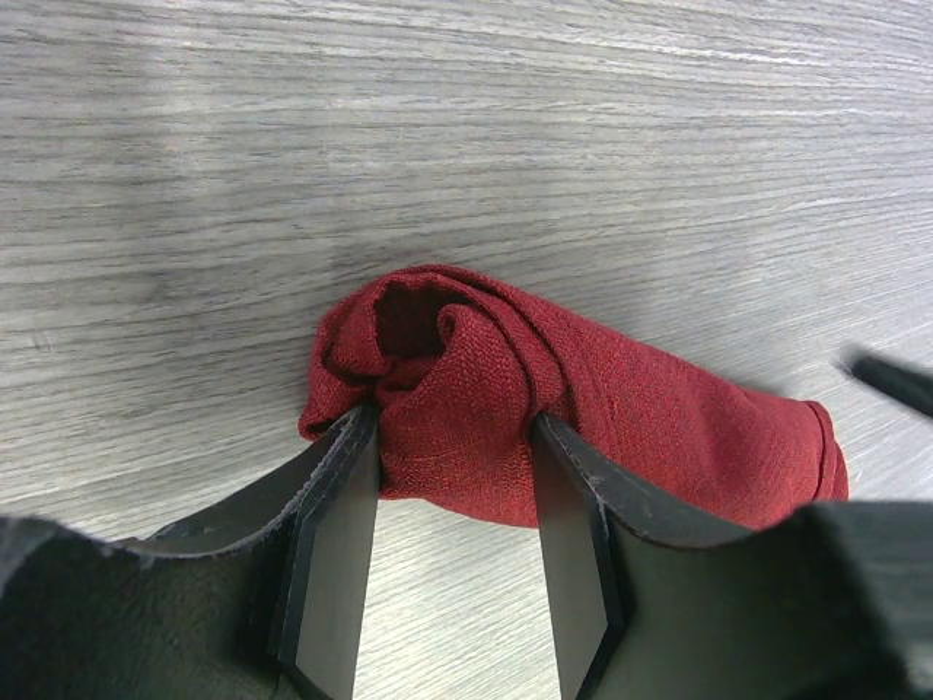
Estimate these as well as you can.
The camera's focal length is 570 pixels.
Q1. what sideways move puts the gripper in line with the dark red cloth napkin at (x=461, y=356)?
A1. 0.2cm to the right

